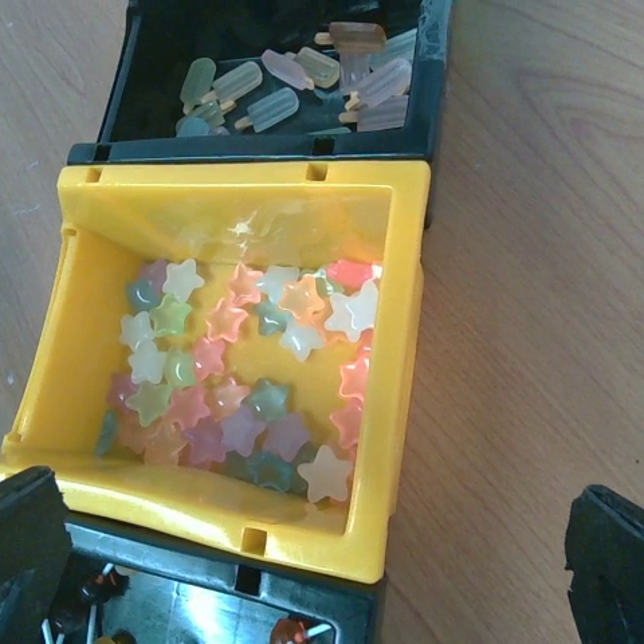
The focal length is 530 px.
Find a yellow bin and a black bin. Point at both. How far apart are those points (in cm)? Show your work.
Yellow bin: at (306, 215), depth ~ 18.6 cm
Black bin: at (169, 32), depth ~ 27.5 cm
Gap in the image plane ~ 13.7 cm
Depth gap = 27.5 - 18.6 = 8.9 cm
Straight-line distance = sqrt(gap in the image plane**2 + depth gap**2) = sqrt(13.7**2 + 8.9**2) = 16.3 cm
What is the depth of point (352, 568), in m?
0.135
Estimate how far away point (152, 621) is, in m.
0.225
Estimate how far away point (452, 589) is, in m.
0.195
